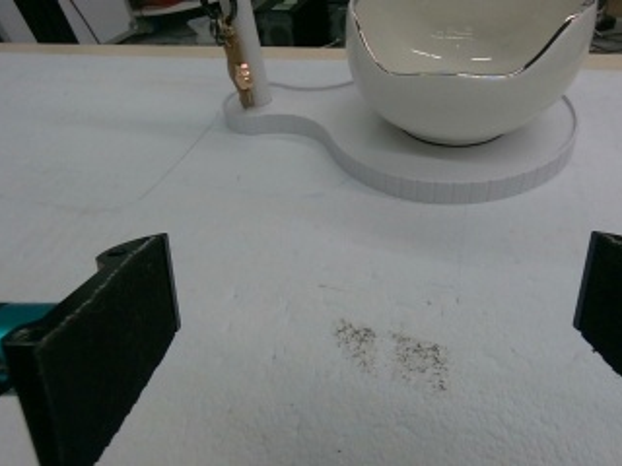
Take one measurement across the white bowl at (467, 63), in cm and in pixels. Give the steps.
Real span ≈ 11.8 cm
Edge pixels: (352, 72), (576, 72)
Span in pixels = 576 - 352 = 224 px
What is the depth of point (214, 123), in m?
0.340
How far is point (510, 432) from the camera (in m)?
0.153
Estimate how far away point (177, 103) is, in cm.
37.4
